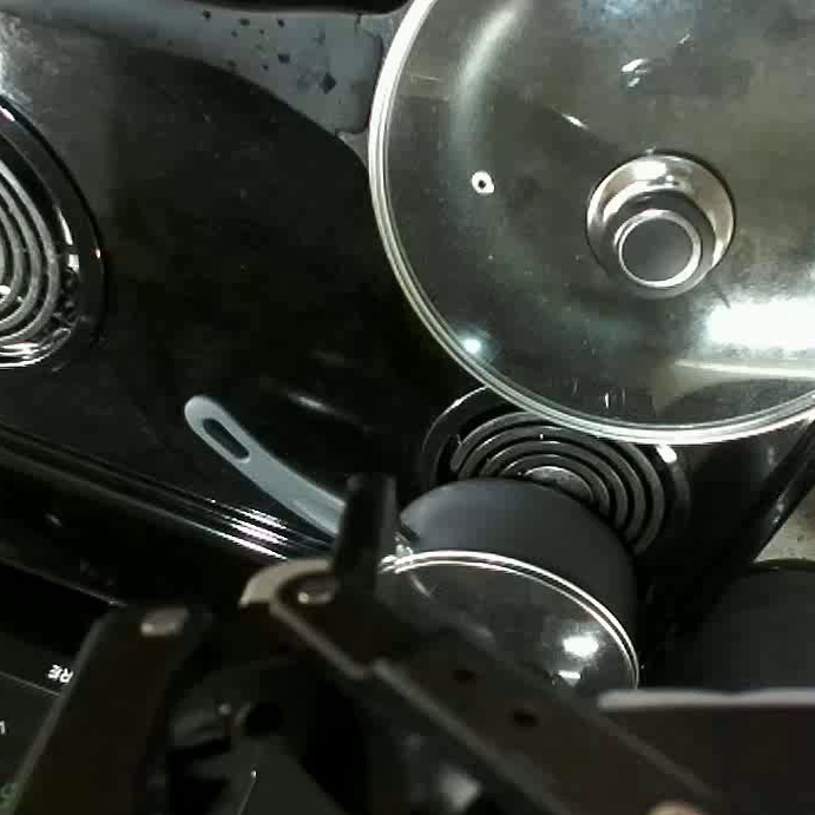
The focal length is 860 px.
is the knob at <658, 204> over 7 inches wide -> no
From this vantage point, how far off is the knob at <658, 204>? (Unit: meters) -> 0.429 meters
